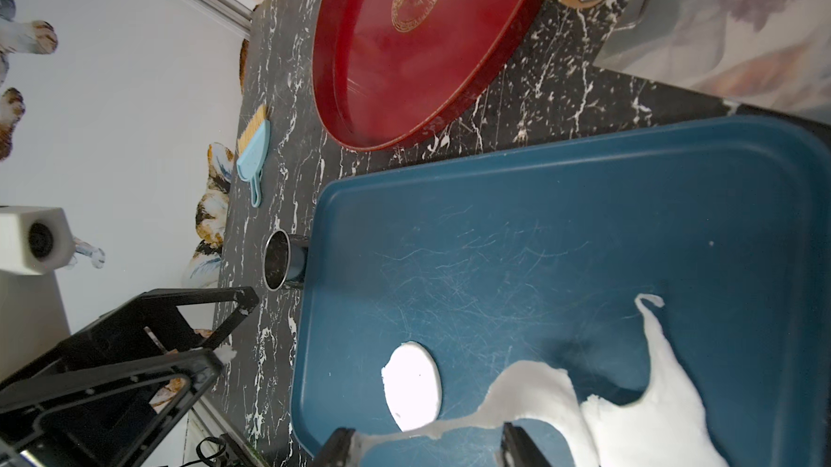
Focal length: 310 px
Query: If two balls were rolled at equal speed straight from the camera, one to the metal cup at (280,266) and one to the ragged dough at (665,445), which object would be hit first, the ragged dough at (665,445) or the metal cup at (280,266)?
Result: The ragged dough.
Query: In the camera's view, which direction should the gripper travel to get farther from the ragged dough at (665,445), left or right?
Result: Left.
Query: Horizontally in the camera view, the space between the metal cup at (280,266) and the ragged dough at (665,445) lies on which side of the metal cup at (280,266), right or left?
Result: Right.
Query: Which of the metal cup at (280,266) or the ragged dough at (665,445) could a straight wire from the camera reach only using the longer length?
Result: The metal cup.
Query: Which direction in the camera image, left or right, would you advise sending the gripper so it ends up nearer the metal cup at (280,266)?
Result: Left.
